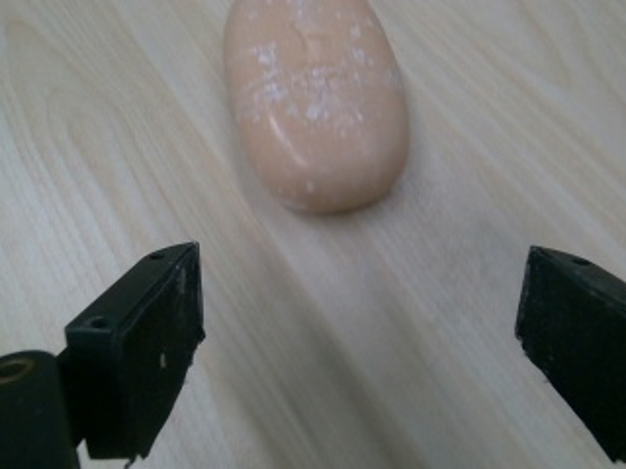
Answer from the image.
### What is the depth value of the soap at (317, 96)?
13.1 cm.

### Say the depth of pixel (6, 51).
16.5 cm.

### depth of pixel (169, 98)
16.0 cm.

